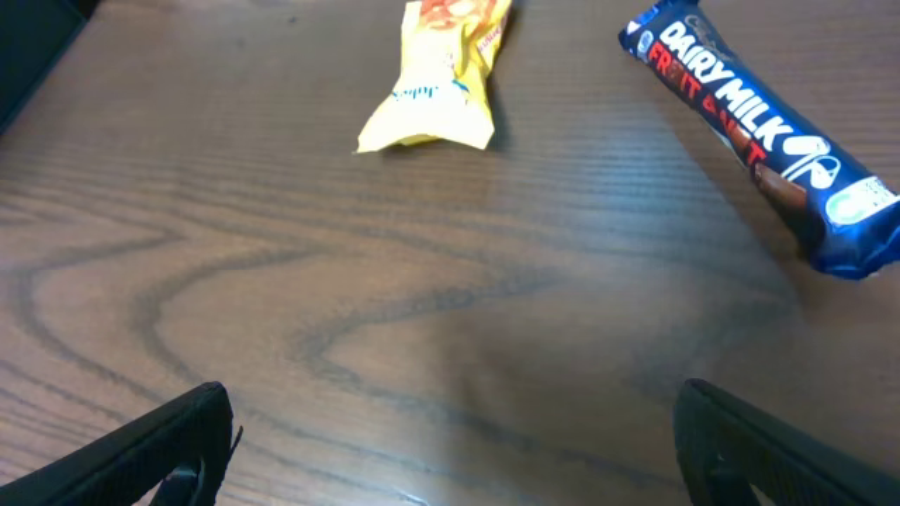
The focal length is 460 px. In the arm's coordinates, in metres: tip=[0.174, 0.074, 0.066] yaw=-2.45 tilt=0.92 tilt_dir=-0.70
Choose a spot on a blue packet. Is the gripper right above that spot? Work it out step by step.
Blue packet: at (833, 201)
Going straight down, the gripper lands at: (497, 445)
Offset right in the image ≈ 0.116 m
Offset up in the image ≈ 0.070 m
Image right, in the arm's axes = (cos(yaw), sin(yaw)) = (cos(-2.45), sin(-2.45)) = (-0.770, -0.638)
Image up, in the arm's axes = (-sin(yaw), cos(yaw)) = (0.638, -0.770)
Move = offset right · image right + offset up · image up = 0.116 · (-0.770, -0.638) + 0.070 · (0.638, -0.770) = (-0.045, -0.128) m
New position = tip + move = (0.174, 0.074) + (-0.045, -0.128) = (0.129, -0.054) m
Length of the move = √((-0.045)² + (-0.128)²) = 0.136 m
Lined up (within 0.02 m)? 0.136 ≥ 0.02, so no
